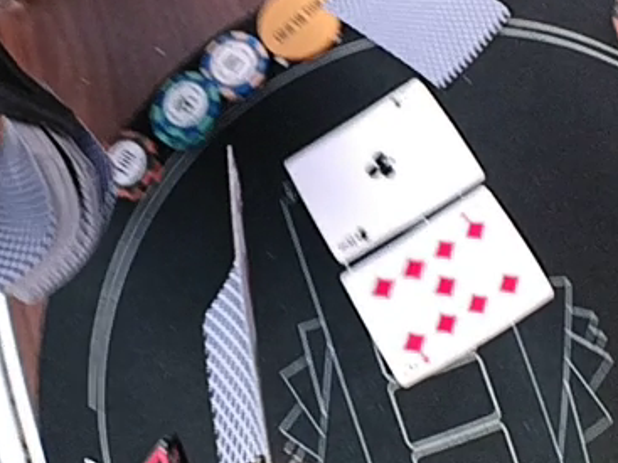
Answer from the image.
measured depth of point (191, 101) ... 12.5 in
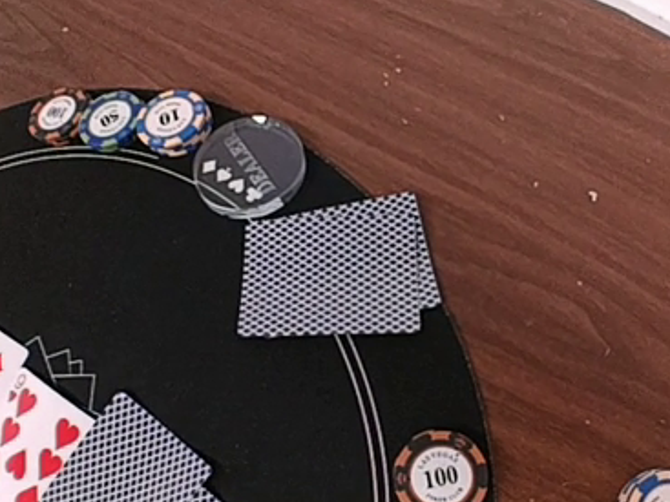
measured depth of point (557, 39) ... 14.5 in
